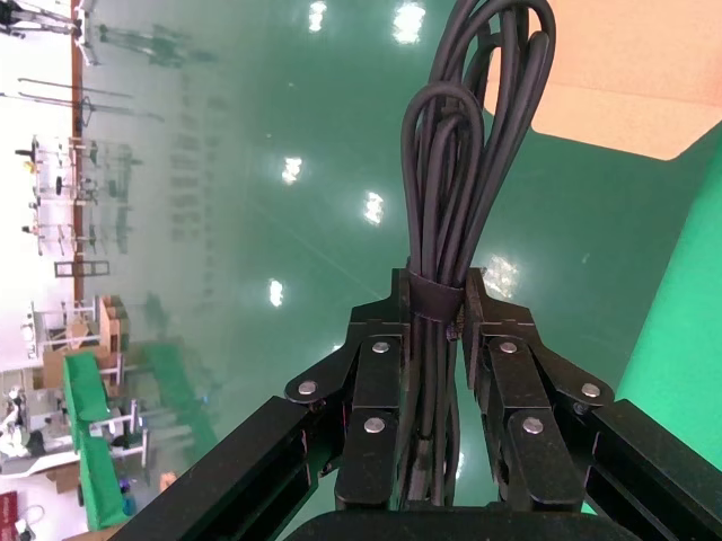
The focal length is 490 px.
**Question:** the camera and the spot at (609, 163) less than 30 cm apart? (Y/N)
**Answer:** N

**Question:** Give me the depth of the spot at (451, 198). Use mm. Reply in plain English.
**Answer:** The spot at (451, 198) is at a depth of 147 mm.

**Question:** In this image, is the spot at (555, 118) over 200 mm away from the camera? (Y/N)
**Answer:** Y

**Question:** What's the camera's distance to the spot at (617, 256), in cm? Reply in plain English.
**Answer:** Measured from the camera, the spot at (617, 256) is 38.2 cm away.

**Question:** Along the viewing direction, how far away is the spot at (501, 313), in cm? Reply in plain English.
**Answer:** From the viewpoint of this photo, the spot at (501, 313) is 13.6 cm away.

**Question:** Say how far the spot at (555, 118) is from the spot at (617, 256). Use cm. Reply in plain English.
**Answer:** A straight line from the spot at (555, 118) to the spot at (617, 256) would be 14.3 cm long.

